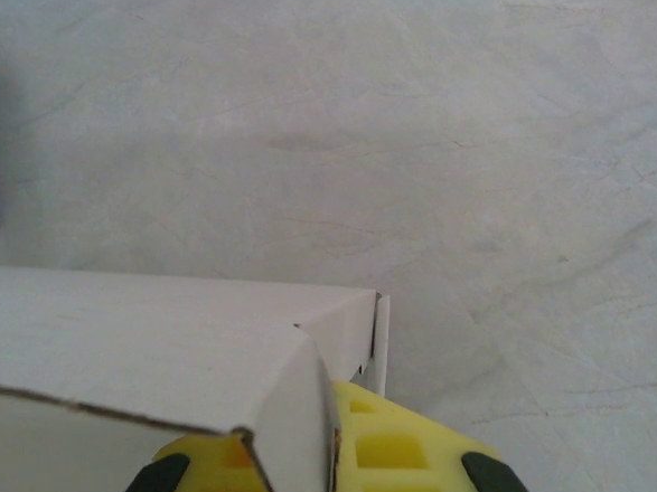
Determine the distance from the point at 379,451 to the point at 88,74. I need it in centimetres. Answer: approx. 33.3 cm
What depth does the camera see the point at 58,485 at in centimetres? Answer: approx. 20.1 cm
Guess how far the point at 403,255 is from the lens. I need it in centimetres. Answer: approx. 21.5 cm
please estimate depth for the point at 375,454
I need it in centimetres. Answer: approx. 7.2 cm
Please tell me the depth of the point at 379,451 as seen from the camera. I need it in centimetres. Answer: approx. 7.2 cm
